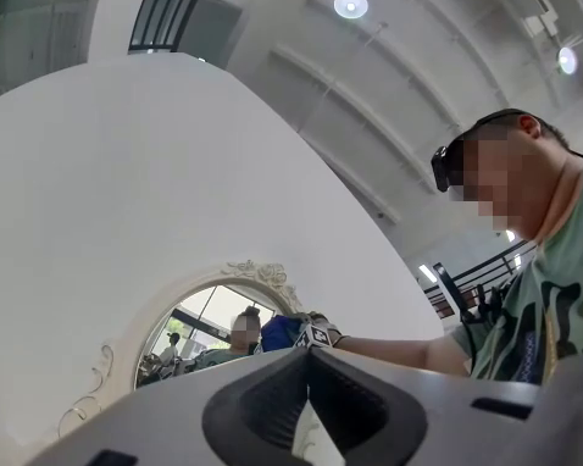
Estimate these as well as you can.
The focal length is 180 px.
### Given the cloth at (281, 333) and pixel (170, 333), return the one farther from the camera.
cloth at (281, 333)

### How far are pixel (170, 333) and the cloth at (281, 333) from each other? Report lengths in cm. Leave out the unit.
31.6

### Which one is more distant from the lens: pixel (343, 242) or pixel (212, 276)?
pixel (343, 242)

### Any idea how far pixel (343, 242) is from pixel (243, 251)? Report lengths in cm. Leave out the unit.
63.8

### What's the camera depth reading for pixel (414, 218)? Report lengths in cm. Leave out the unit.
514.4

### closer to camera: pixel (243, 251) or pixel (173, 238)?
pixel (173, 238)

